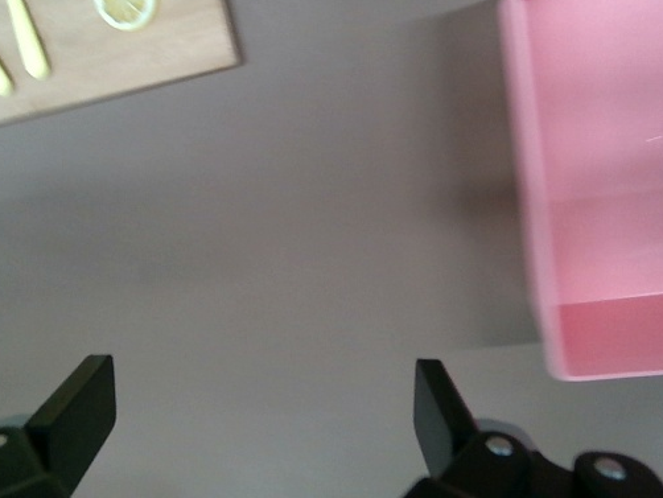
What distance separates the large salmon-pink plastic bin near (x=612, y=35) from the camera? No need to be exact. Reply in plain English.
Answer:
The distance between the lens and the large salmon-pink plastic bin is 17 inches.
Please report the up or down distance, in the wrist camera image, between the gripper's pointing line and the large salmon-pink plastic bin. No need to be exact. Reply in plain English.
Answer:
The gripper's vertical error to the large salmon-pink plastic bin, expressed in its own frame, is 6 inches up.
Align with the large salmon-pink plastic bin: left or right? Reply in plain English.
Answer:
To grasp the large salmon-pink plastic bin, the jaws have to slide right.
